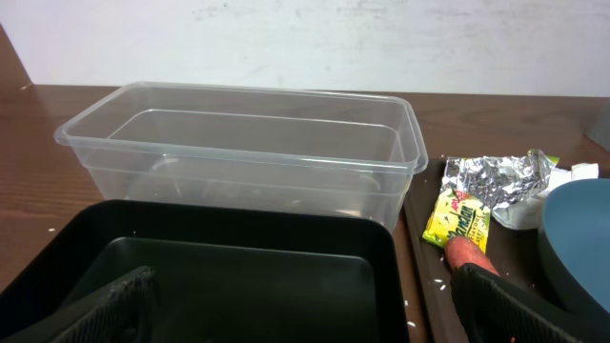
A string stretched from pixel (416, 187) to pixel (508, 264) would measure 0.120 meters.
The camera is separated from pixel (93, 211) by 0.271 meters.
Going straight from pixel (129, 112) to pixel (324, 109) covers 0.221 meters.
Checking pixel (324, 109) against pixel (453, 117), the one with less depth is pixel (324, 109).
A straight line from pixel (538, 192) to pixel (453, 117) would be 0.243 meters long.
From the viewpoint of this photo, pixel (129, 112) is 0.348 meters away.
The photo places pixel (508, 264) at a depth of 0.275 meters.
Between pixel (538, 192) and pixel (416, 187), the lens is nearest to pixel (538, 192).
